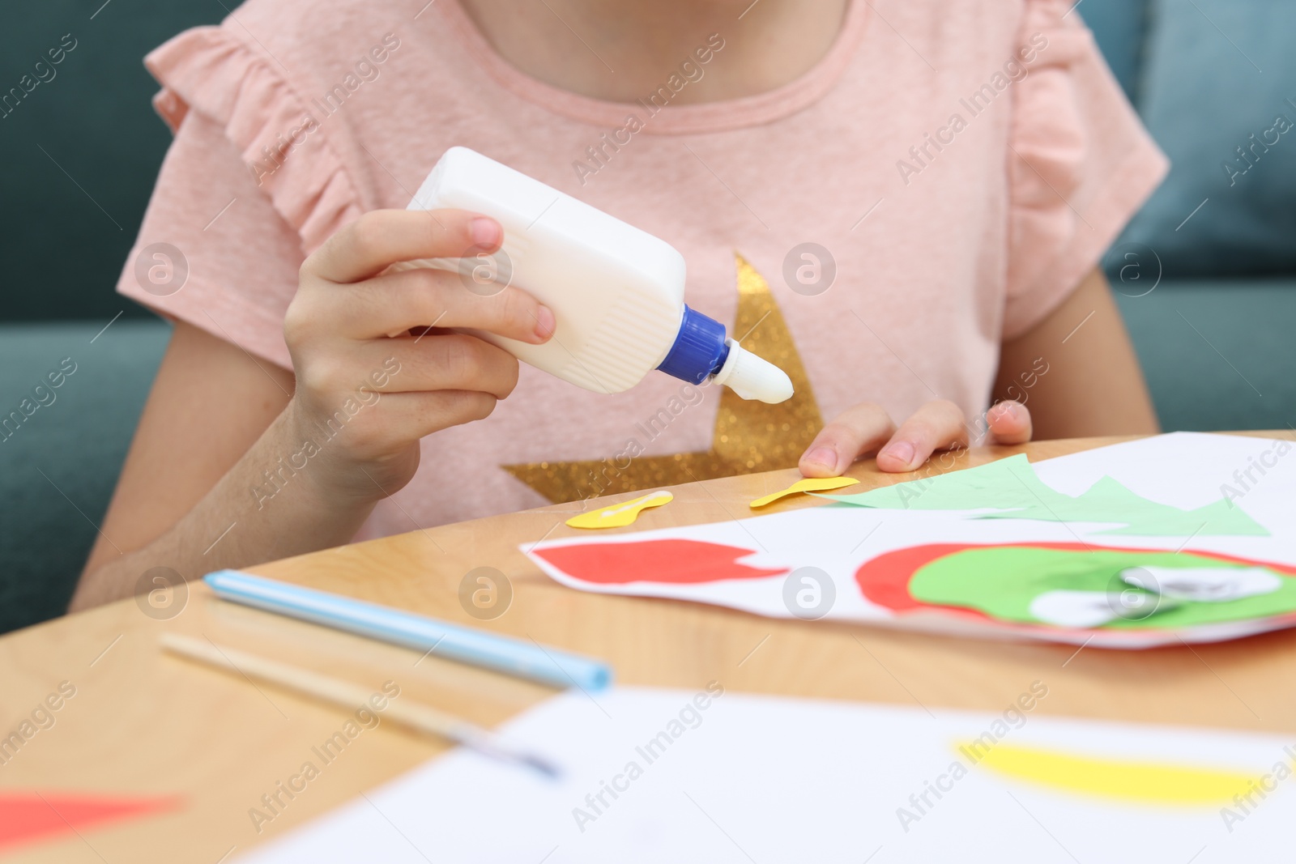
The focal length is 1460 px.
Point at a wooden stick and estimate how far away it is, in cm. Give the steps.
Position in the image: (349, 695)
Opposite edges: (162, 636), (555, 772)
Size in pixels = sqrt((555 - 162)^2 + (772 - 636)^2) = 416 px
Actual size: about 10.2 cm
Distance from the camera = focal length * actual size / size in pixels = 1460 * 10.2 / 416 = 35.8 cm
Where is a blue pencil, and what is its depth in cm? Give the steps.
Position in the image: (414, 632)
Opposite edges: (204, 578), (608, 679)
Size in pixels = sqrt((608 - 204)^2 + (679 - 578)^2) = 416 px
Actual size: about 10.7 cm
Distance from the camera = focal length * actual size / size in pixels = 1460 * 10.7 / 416 = 37.6 cm
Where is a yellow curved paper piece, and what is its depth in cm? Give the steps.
Position in the image: (1114, 776)
Opposite edges: (959, 751), (1244, 792)
Size in pixels = sqrt((1244 - 959)^2 + (792 - 751)^2) = 288 px
Actual size: about 6.4 cm
Distance from the camera = focal length * actual size / size in pixels = 1460 * 6.4 / 288 = 32.4 cm
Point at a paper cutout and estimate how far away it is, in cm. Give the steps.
Position in the image: (1054, 505)
Opposite edges: (833, 498), (1268, 533)
Size in pixels = sqrt((1268 - 833)^2 + (533 - 498)^2) = 436 px
Actual size: about 15.0 cm
Distance from the camera = focal length * actual size / size in pixels = 1460 * 15.0 / 436 = 50.2 cm
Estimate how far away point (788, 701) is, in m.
0.358
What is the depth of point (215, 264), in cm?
70.3
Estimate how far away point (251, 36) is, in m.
0.722
